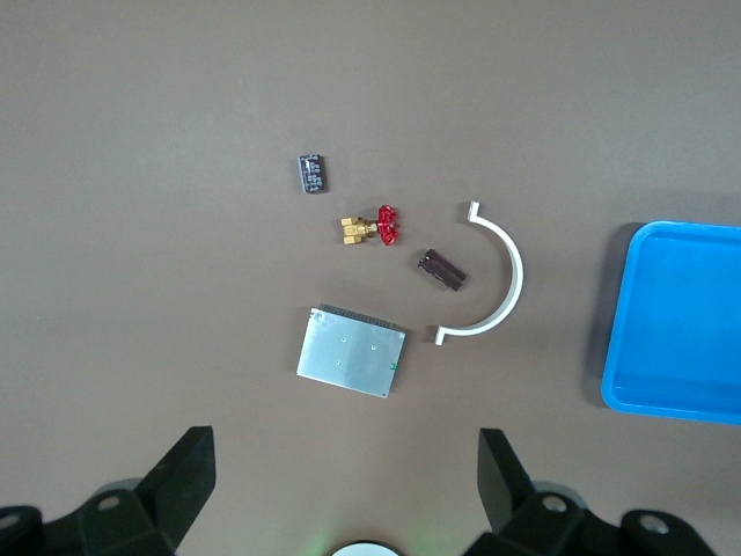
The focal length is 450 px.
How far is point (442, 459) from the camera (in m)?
0.67
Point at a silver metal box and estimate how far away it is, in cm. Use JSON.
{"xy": [351, 350], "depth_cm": 60.7}
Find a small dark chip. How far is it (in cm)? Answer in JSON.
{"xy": [309, 162], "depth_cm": 58.0}
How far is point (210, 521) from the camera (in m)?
0.71
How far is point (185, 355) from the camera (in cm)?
65.9
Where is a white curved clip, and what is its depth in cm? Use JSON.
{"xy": [518, 272], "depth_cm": 59.0}
